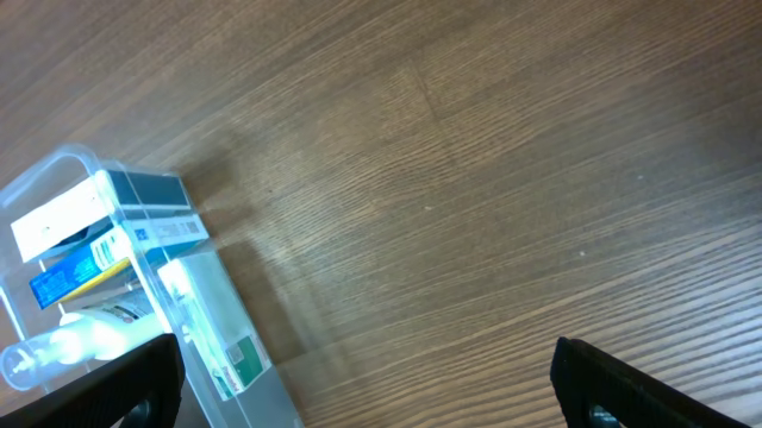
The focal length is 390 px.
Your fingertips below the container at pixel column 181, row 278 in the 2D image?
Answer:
yes
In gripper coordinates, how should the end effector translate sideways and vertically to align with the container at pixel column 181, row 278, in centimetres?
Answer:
left 15.7 centimetres, then down 10.4 centimetres
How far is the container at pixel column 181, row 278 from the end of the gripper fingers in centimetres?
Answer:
26.3 centimetres
